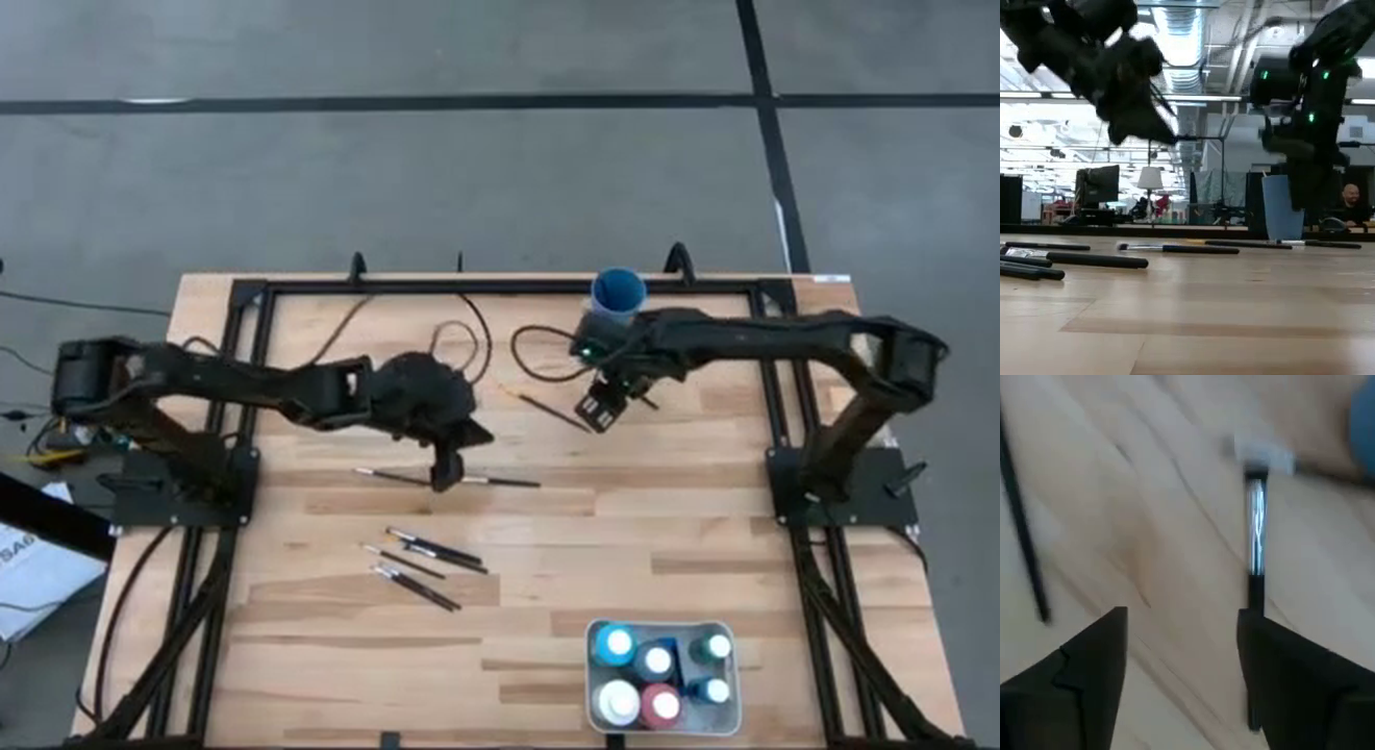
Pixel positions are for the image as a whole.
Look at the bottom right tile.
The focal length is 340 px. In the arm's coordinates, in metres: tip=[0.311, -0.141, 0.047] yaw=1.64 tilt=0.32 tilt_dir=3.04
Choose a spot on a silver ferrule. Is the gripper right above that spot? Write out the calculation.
Silver ferrule: pixel (1255, 510)
Spot straight below the gripper: (1165, 596)
Error right in the picture ≈ 0.044 m
Error up in the picture ≈ 0.043 m
Picture right, in the arm's axes = (cos(yaw), sin(yaw)) = (cos(1.64), sin(1.64)) = (-0.069, 0.998)
Picture up, in the arm's axes = (-sin(yaw), cos(yaw)) = (-0.998, -0.069)
Move = error right * picture right + error up * picture up = 0.044 * (-0.069, 0.998) + 0.043 * (-0.998, -0.069) = (-0.046, 0.041) m
Goal = tip + move = (0.311, -0.141) + (-0.046, 0.041) = (0.265, -0.100) m
Distance to move = sqrt((-0.046)^2 + 0.041^2) = 0.062 m
Lined up (within 0.02 m)? 0.062 >= 0.02, so no
